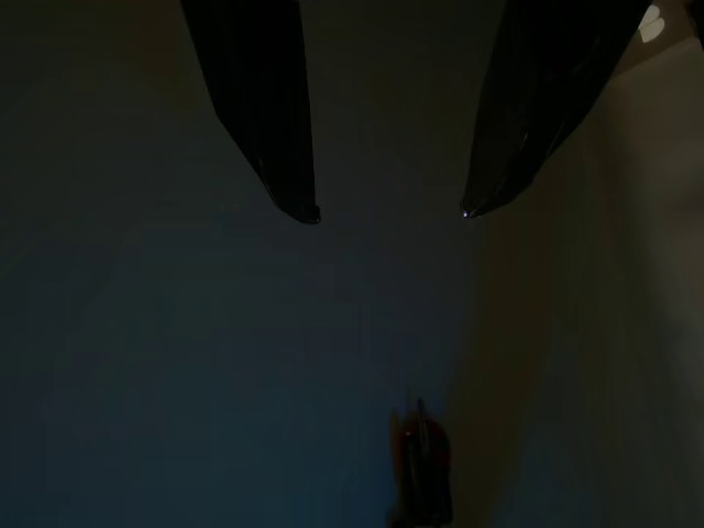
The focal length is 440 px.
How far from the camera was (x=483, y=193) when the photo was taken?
101 millimetres

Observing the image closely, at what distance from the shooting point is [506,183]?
0.305 ft

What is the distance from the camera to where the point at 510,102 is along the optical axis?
7.9 centimetres
